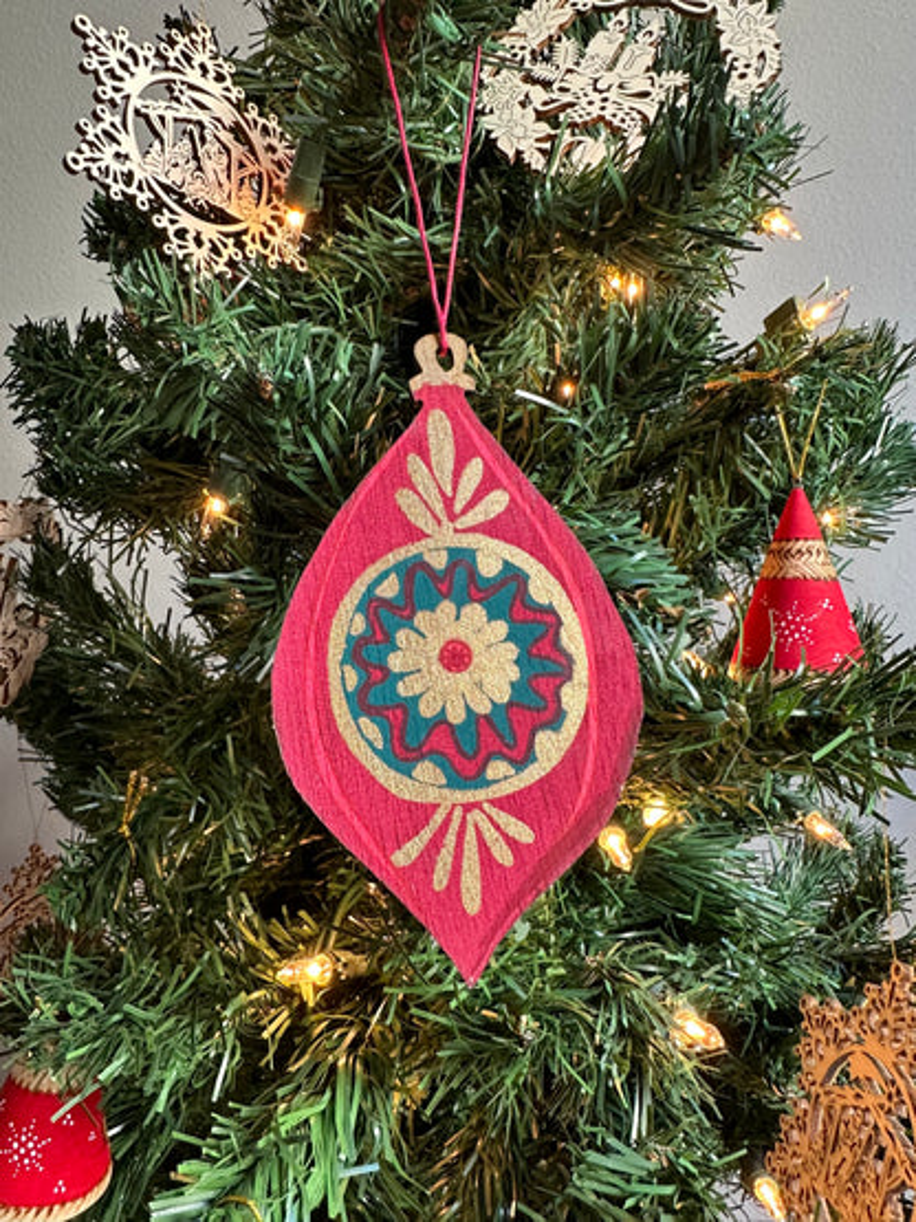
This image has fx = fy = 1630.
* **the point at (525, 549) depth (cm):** 36.6
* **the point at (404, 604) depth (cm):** 36.7
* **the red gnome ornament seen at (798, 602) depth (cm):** 42.7
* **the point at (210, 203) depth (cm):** 45.3
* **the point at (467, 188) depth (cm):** 45.4
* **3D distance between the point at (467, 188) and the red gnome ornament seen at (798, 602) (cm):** 14.6
